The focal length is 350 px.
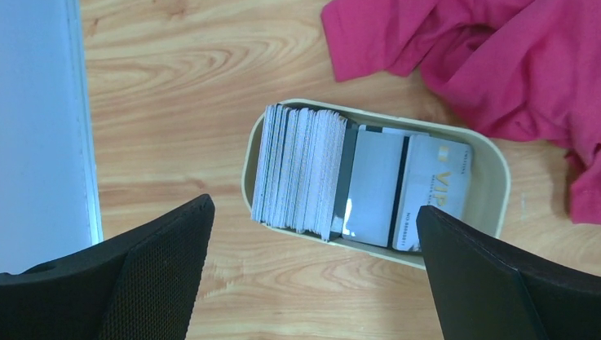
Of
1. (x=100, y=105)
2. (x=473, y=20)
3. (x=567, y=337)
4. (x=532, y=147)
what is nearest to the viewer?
(x=567, y=337)

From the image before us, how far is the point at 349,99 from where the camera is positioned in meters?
0.297

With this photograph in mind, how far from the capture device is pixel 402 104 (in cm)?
28.6

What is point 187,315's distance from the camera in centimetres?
12.3

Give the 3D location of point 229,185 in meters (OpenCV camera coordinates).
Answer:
(-0.065, 0.014, 0.327)

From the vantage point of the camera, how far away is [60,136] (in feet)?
1.222

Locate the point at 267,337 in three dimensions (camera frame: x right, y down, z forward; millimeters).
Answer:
(-29, 152, 321)

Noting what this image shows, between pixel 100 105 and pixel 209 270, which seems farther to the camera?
pixel 100 105

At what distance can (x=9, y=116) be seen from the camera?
1.108 ft

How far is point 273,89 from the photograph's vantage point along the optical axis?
0.315 meters

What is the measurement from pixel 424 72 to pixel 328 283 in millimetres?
192

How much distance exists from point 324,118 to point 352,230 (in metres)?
0.091

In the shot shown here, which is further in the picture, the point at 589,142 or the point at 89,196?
the point at 89,196

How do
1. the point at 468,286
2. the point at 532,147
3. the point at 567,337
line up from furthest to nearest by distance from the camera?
the point at 532,147, the point at 468,286, the point at 567,337

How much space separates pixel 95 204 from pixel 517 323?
39.4 cm

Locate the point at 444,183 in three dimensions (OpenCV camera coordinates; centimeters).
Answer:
(10.8, 1.0, 26.0)

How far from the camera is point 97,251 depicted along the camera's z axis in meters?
0.094

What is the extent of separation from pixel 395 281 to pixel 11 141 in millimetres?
373

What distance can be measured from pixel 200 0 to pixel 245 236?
8.84 inches

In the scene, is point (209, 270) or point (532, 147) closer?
point (532, 147)

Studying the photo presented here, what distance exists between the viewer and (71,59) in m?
0.374

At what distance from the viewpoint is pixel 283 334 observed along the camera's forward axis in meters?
0.317

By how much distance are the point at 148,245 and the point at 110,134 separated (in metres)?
0.306
